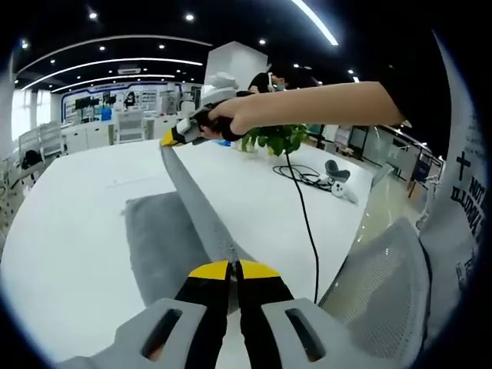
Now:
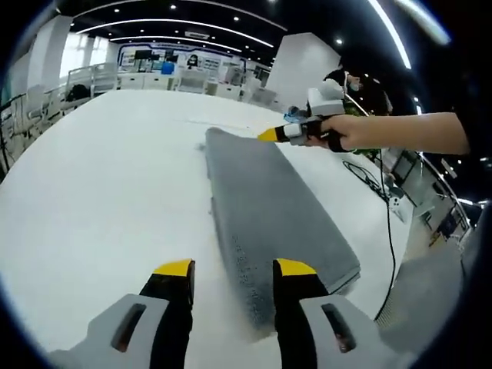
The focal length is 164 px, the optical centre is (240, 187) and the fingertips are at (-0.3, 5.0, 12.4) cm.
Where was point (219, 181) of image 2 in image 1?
[137, 249]
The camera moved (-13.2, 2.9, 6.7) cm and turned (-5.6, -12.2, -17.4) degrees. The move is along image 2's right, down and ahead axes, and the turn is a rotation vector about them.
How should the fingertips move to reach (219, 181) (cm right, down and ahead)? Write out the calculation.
In image 1: (137, 249)
Lens distortion: too large to triangulate
Estimated depth ≈ 23.4 cm
Right of the camera = (x - centre x) × depth / focal length = (219 - 240) × 23.4 / 164 = -3.0 cm
Down from the camera = (y - centre y) × depth / focal length = (181 - 187) × 23.4 / 164 = -0.9 cm
From the fingertips = (right, down, depth) - fingertips = (-3.0, -0.9, 23.4) - (-0.3, 5.0, 12.4) = (-2.7, -5.9, 11.0) cm
Would the fingertips close on that exact spot? no
